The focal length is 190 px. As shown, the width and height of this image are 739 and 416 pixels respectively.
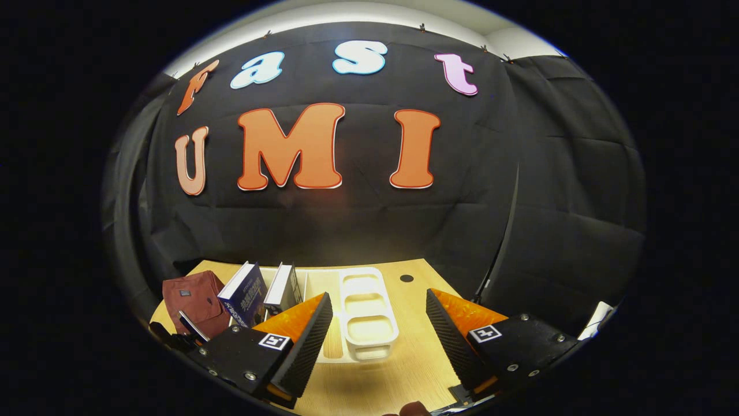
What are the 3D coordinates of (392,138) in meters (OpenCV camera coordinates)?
(0.071, -0.264, 0.533)

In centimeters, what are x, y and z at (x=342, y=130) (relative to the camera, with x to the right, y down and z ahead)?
(-8.1, -27.6, 49.1)

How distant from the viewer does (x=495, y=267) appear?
776 mm

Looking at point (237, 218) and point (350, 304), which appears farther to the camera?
point (237, 218)

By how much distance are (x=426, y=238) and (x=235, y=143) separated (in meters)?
0.827

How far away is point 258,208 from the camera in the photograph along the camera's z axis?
54.8cm

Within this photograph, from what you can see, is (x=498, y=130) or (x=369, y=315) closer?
(x=369, y=315)

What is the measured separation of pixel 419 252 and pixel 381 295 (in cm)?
46.9

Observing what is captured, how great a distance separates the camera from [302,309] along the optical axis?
112 mm

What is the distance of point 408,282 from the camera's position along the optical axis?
0.656 metres

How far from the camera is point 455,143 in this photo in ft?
1.918

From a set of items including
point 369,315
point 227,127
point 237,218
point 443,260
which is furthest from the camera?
point 443,260

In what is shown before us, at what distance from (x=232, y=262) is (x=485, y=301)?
132.9 centimetres

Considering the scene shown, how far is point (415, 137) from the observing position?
54.2cm

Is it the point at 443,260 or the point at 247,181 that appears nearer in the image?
the point at 247,181

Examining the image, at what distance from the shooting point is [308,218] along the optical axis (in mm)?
602

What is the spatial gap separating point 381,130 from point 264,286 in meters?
0.598

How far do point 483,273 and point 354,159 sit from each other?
93.2 centimetres

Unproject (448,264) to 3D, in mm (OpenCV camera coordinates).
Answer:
(381, 284, 817)

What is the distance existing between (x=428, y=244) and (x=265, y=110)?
83.9cm

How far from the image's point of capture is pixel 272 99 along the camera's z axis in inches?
15.95

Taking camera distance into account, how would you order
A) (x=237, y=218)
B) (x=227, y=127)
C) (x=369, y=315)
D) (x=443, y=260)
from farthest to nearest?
(x=443, y=260)
(x=237, y=218)
(x=227, y=127)
(x=369, y=315)

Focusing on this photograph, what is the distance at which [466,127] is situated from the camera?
1.866ft
